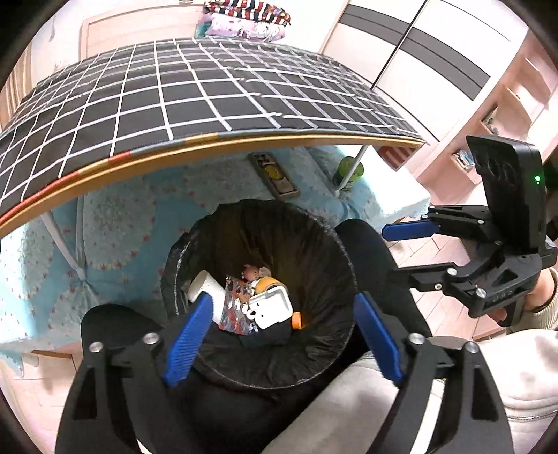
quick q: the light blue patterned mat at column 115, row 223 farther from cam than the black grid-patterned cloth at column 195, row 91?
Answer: yes
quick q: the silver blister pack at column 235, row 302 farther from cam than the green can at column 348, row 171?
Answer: no
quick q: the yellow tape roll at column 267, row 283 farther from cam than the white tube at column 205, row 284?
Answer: yes
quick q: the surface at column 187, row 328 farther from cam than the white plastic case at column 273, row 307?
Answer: no
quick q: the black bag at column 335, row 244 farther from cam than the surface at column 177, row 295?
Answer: yes
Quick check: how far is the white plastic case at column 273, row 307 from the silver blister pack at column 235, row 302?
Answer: 0.063 m
